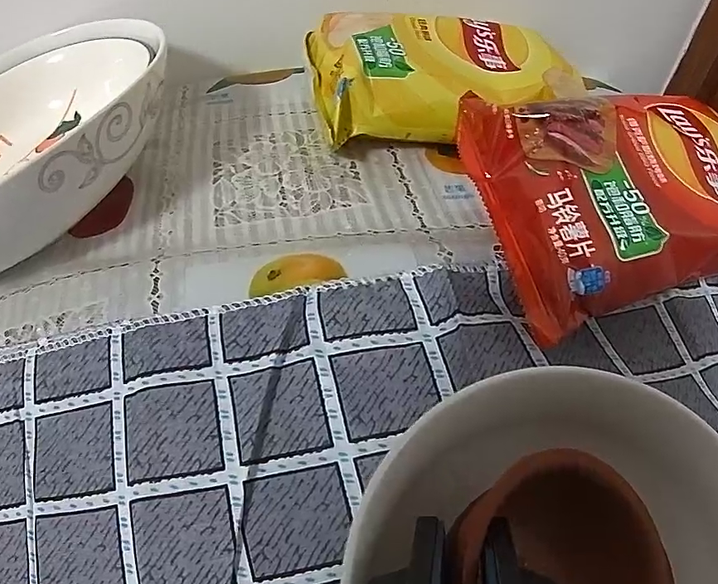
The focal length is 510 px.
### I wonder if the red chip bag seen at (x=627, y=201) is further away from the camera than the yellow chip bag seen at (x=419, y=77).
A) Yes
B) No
B

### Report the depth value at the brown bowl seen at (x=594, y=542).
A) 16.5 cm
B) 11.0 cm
B

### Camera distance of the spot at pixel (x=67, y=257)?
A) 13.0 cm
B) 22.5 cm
B

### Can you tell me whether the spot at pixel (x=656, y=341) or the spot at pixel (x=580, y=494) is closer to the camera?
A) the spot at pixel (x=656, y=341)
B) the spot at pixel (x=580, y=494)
B

